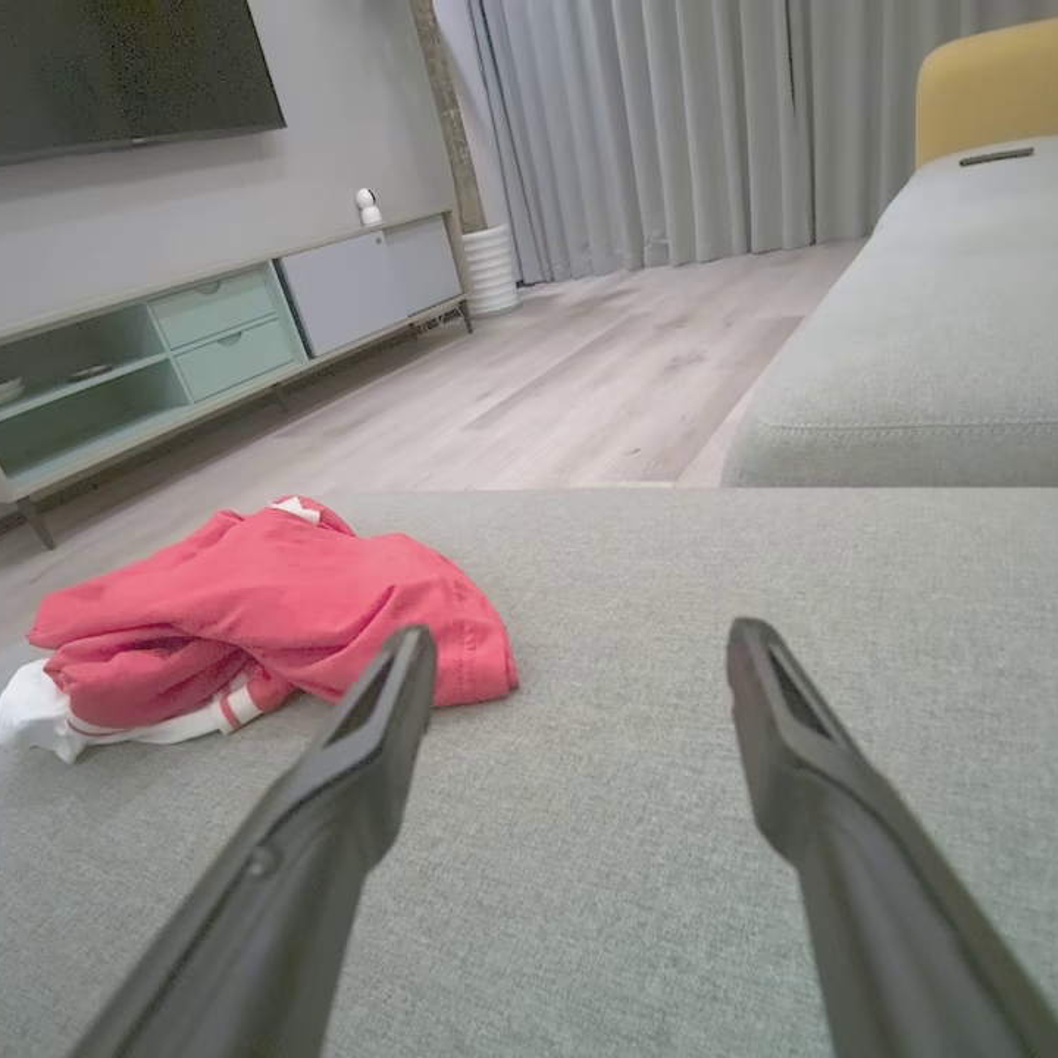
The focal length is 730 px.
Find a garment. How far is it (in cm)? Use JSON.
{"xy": [263, 603], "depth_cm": 29.5}
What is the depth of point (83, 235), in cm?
206.1
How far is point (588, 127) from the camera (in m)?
3.528
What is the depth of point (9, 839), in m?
0.280
